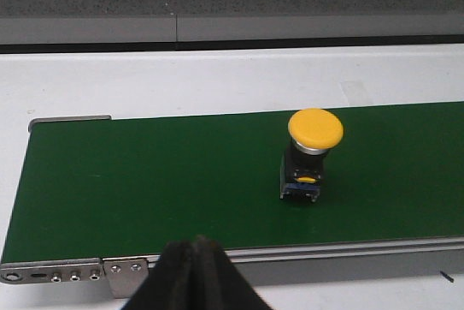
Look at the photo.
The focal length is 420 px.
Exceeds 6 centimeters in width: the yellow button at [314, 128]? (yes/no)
no
